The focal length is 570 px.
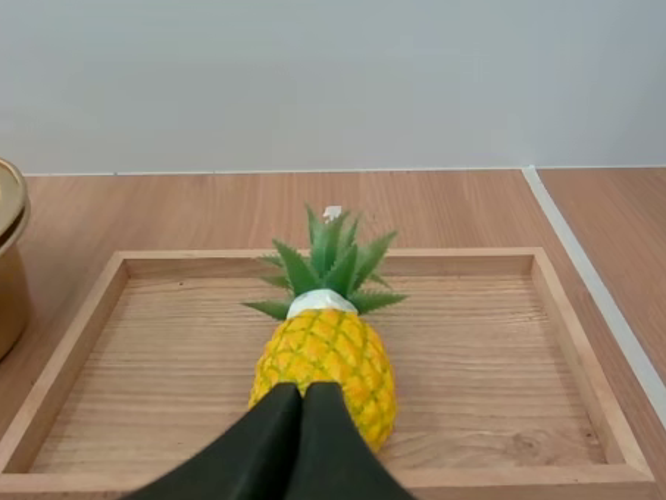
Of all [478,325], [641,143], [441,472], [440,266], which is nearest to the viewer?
[441,472]

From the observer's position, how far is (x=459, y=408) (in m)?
0.264

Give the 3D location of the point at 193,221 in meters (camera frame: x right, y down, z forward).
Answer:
(-0.102, -0.021, 0.427)

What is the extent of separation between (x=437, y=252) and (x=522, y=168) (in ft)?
0.602

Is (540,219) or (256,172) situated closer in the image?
(540,219)

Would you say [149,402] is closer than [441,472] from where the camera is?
No

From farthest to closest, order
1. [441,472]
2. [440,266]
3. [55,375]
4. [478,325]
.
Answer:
[440,266], [478,325], [55,375], [441,472]

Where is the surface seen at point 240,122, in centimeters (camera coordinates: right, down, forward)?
(-7.4, -10.2, 46.2)

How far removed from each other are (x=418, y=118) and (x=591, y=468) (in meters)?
0.309

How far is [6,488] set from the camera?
0.224 meters

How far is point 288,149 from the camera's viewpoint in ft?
1.560

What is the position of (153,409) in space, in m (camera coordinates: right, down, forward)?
(-0.084, 0.075, 0.271)

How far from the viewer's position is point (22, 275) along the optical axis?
32.3cm

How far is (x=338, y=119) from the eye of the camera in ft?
1.505

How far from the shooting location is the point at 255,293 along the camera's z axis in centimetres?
33.9

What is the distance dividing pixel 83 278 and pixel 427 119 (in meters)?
0.279

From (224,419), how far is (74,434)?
2.62 inches

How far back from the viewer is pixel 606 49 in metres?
0.416

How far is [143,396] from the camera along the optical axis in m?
0.278

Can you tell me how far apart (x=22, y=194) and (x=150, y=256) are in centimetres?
7.5

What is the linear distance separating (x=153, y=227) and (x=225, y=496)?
1.238ft

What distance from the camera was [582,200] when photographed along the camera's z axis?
43.2cm
